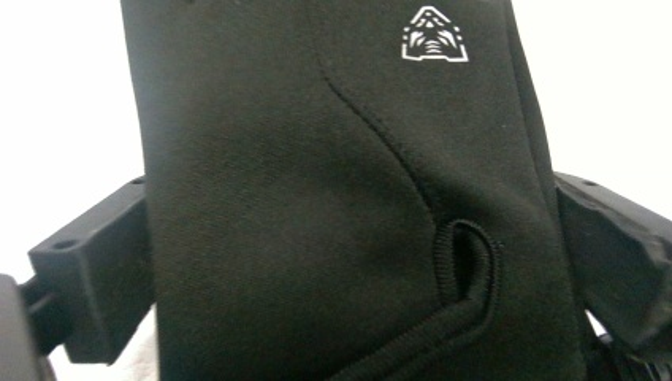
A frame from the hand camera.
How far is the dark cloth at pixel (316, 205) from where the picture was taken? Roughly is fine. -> 7 cm
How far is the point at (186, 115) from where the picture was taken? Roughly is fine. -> 7 cm
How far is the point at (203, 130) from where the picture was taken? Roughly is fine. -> 7 cm
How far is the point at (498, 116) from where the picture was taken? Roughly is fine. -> 8 cm
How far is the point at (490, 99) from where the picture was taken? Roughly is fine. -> 8 cm
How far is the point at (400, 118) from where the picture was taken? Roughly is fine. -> 7 cm
